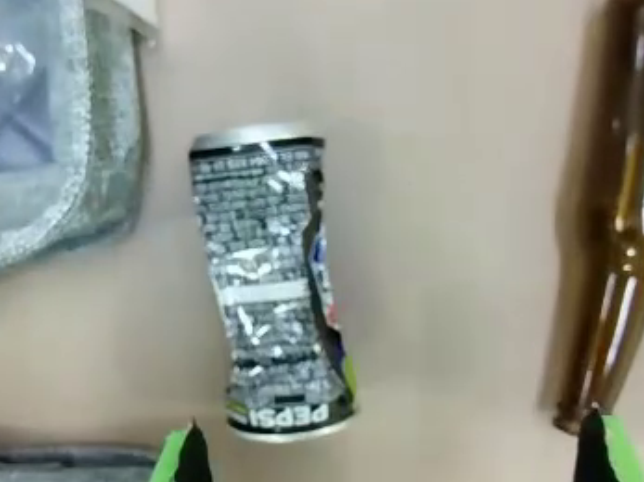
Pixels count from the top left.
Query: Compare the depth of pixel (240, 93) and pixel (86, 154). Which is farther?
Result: pixel (240, 93)
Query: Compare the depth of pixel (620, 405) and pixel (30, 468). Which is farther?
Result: pixel (620, 405)
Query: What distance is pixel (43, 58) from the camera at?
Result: 246 mm
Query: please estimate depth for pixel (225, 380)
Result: 267 mm
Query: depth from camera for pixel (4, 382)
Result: 255 mm
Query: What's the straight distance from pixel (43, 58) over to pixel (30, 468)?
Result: 162 mm
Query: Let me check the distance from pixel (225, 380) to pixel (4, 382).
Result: 93 mm
